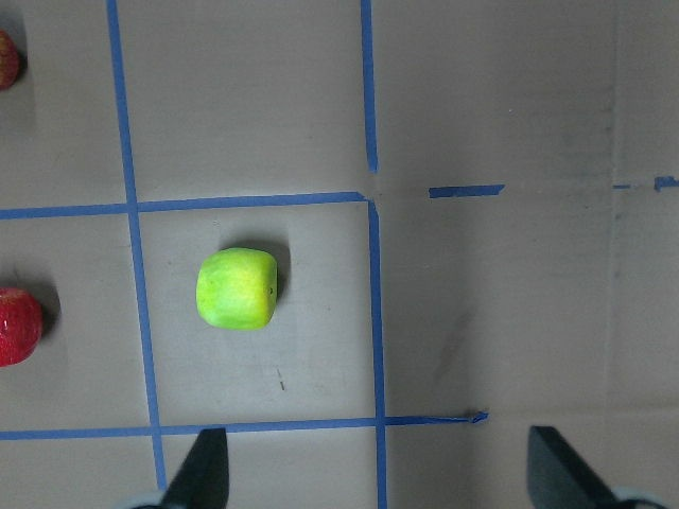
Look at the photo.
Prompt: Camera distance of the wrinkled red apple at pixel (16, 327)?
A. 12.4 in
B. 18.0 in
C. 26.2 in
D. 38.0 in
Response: B

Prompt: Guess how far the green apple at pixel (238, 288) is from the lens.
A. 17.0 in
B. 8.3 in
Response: A

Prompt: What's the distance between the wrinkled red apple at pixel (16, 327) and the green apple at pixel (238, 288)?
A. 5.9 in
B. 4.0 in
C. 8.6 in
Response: C

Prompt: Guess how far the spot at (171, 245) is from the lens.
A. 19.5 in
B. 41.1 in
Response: A

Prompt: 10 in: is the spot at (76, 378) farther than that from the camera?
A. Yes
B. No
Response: A

